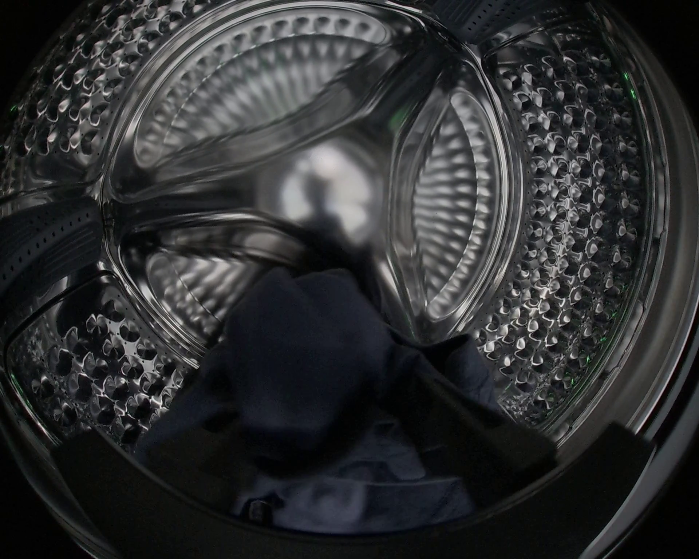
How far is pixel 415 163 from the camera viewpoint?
136 mm

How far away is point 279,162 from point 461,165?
0.642 feet

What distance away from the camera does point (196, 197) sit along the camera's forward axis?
113 mm

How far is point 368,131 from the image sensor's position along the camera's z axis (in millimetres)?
116

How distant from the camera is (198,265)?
0.143m

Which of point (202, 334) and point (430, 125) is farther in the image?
point (202, 334)

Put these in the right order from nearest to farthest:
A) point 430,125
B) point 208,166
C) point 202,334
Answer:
point 208,166, point 430,125, point 202,334

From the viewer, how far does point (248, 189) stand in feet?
0.388

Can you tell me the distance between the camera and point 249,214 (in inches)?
4.94

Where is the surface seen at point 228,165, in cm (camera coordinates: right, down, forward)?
(-8.7, -8.2, 10.9)

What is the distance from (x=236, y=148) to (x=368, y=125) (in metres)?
0.096

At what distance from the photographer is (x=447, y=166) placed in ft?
0.561

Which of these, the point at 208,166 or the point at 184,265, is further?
the point at 184,265

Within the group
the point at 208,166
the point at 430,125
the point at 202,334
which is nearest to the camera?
the point at 208,166

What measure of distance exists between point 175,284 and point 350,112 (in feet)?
0.712

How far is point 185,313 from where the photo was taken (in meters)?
0.159

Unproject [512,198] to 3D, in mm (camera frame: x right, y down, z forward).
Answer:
(223, -110, 196)

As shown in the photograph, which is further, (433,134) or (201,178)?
(433,134)

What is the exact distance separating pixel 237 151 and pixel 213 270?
101 millimetres

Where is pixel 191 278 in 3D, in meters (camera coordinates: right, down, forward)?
(-0.152, 0.000, 0.148)

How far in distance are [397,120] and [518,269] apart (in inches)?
9.06

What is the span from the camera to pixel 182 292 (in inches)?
5.97
